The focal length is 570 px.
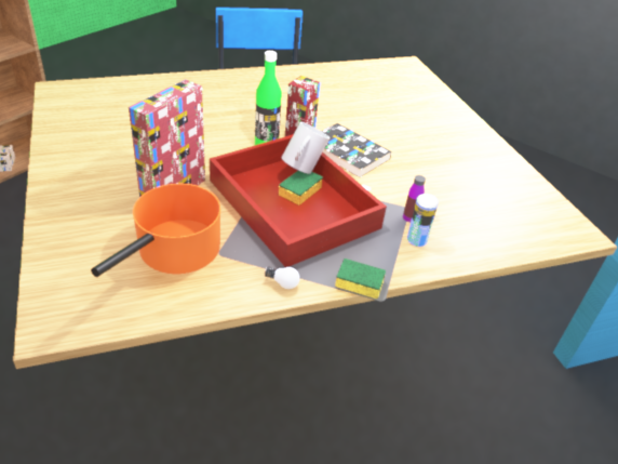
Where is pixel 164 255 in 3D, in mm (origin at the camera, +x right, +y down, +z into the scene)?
(-325, 53, 1288)

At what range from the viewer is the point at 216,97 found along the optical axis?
197.4cm

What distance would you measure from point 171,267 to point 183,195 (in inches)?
7.98

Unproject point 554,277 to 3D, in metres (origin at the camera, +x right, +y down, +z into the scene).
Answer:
(1.158, 0.212, 2.745)

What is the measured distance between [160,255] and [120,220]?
9.13 inches

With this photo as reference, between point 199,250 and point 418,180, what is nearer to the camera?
point 199,250

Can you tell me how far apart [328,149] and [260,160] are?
215 millimetres

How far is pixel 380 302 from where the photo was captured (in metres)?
2.528

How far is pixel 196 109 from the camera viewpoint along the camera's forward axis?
1437 millimetres

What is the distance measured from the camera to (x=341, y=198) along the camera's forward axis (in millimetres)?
1593

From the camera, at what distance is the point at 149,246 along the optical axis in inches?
50.57

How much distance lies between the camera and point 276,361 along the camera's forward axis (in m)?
2.244

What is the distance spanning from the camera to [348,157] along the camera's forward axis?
1706 mm

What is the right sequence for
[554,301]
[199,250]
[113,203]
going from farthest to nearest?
[554,301] → [113,203] → [199,250]

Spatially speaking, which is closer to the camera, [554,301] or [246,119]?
[246,119]

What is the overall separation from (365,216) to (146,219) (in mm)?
541

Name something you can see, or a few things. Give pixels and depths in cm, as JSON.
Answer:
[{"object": "pot", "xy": [173, 220], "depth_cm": 146.0}, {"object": "book", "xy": [353, 150], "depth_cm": 173.5}, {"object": "can", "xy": [422, 220], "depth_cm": 141.0}, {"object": "bottle", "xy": [412, 196], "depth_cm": 149.1}]

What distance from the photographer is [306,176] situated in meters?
1.593
